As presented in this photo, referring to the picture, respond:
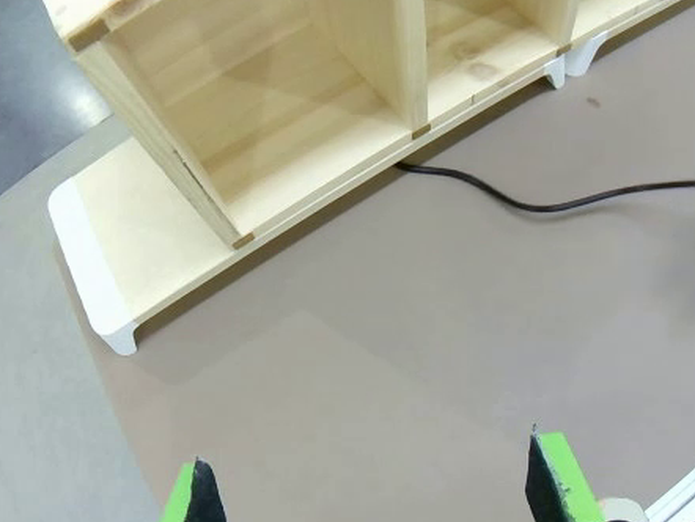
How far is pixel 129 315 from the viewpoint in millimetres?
496

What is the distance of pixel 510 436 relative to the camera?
46.9 cm

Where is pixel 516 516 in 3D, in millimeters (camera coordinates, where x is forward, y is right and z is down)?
(442, 148, 217)

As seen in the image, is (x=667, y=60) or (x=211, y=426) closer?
(x=211, y=426)

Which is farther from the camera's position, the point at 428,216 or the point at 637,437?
the point at 428,216

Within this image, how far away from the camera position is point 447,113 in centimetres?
51.8

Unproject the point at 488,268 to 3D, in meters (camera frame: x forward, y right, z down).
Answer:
(0.527, 0.133, 0.006)

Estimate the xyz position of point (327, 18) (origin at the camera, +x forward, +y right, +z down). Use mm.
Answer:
(527, -17, -239)

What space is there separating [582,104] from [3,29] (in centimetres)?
219.6

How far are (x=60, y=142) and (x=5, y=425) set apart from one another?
34.10 inches

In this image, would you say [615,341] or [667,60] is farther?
[667,60]

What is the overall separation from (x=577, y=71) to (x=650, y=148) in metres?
0.119

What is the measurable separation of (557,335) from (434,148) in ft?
0.740

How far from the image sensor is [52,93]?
166.2 centimetres

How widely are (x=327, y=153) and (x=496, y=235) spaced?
178 millimetres

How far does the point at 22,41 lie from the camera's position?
179.7cm

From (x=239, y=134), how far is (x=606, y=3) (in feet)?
1.387

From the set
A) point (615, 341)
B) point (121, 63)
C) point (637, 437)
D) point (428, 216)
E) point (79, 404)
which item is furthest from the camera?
point (79, 404)

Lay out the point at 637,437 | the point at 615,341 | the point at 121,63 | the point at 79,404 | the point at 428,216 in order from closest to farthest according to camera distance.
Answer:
the point at 121,63 < the point at 637,437 < the point at 615,341 < the point at 428,216 < the point at 79,404

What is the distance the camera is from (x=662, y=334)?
48.0 cm

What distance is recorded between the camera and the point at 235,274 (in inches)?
21.95

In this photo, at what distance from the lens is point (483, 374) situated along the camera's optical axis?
0.492 metres

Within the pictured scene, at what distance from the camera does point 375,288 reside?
0.534 metres
